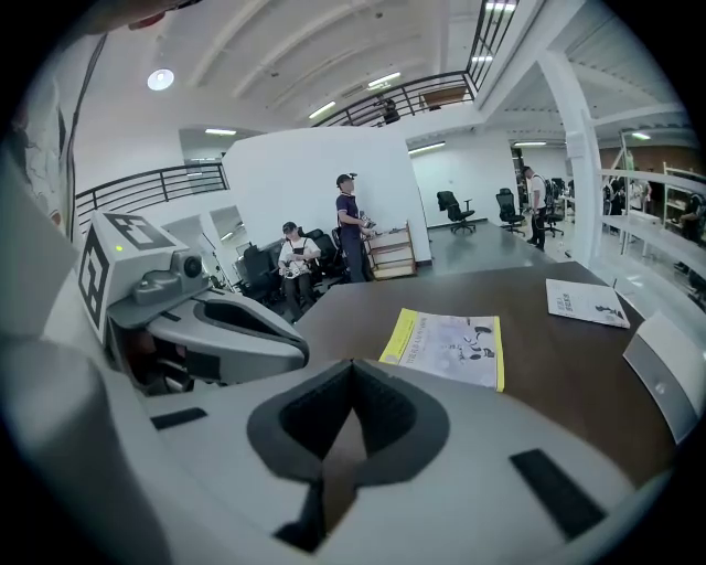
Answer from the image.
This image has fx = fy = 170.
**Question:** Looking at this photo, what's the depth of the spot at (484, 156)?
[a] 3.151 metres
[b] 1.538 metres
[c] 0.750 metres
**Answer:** a

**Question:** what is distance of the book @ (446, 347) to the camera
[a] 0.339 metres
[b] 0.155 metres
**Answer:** a

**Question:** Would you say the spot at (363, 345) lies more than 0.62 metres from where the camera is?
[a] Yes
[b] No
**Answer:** b

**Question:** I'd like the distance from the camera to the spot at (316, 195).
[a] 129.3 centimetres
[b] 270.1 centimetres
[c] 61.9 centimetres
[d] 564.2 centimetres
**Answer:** b

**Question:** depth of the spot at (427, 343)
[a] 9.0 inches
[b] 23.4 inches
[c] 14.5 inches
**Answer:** c

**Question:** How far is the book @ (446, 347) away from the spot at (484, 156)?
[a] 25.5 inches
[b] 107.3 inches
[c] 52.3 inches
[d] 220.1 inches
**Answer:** d

